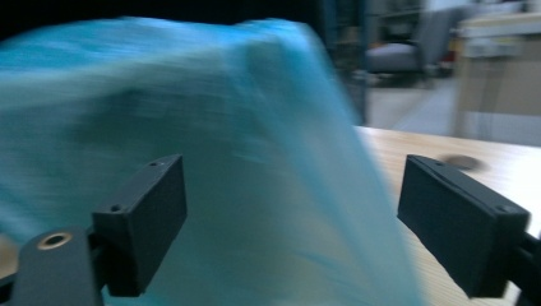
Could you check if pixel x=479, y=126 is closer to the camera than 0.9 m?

No

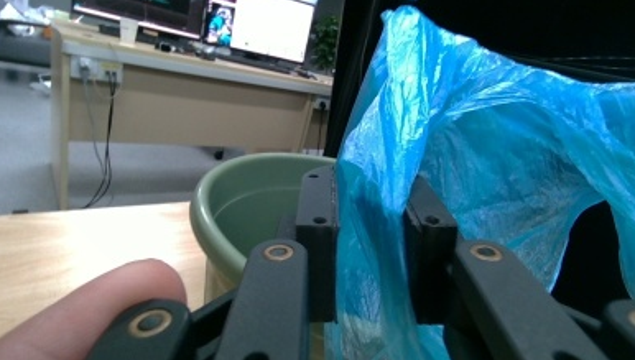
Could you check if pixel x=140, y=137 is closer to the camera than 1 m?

No

